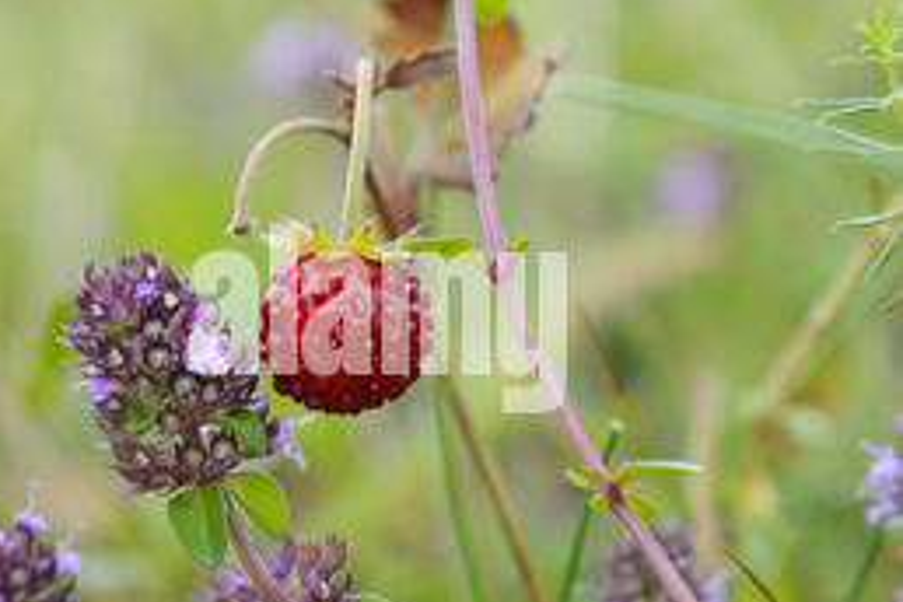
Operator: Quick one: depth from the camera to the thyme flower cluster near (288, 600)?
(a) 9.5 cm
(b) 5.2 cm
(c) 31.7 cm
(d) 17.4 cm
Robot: (d) 17.4 cm
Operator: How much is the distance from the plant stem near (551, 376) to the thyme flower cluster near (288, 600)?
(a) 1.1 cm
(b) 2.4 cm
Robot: (b) 2.4 cm
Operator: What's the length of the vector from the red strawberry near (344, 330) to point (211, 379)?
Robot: 1.0 cm
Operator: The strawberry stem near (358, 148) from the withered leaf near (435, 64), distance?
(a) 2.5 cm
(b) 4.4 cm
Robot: (a) 2.5 cm
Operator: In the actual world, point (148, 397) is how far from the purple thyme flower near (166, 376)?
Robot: 0.2 cm
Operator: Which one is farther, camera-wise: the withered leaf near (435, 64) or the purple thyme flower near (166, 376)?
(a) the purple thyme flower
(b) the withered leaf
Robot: (b) the withered leaf
